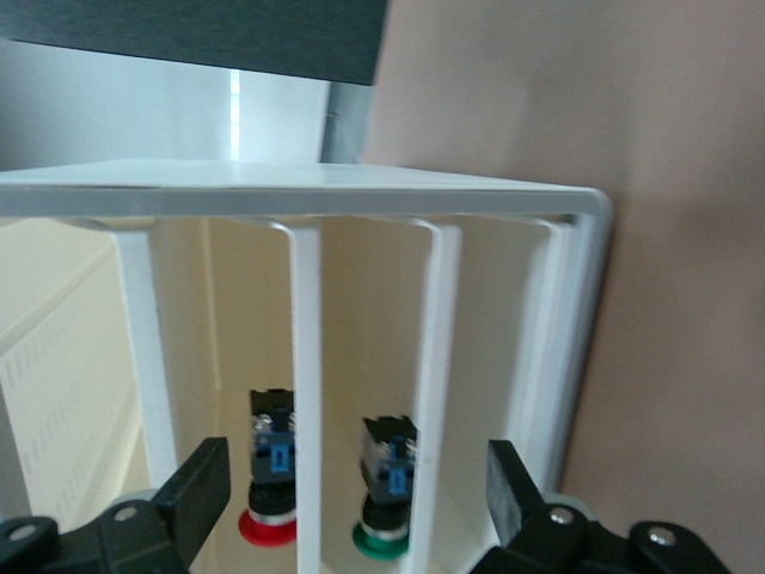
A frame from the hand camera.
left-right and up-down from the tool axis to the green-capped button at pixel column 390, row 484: right by 0.013 m, down by 0.064 m
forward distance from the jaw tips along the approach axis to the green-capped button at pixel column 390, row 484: 0.109 m
